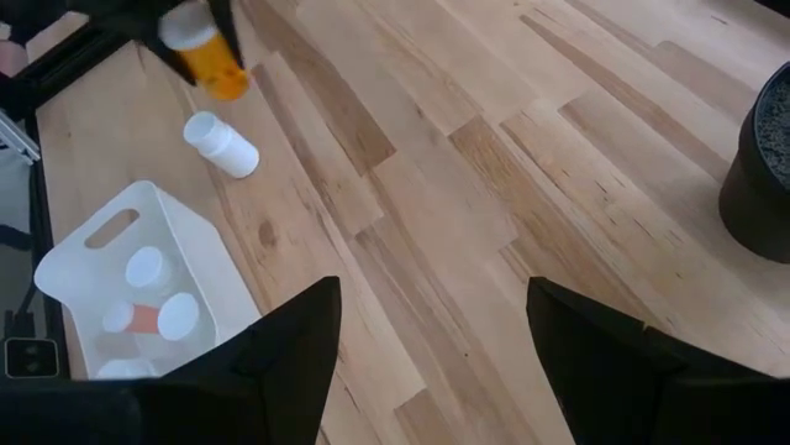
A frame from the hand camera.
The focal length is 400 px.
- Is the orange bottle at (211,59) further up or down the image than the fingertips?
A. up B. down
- A. up
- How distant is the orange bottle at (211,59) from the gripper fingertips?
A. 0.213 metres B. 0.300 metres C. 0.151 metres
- B. 0.300 metres
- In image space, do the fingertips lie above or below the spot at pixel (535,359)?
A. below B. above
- B. above
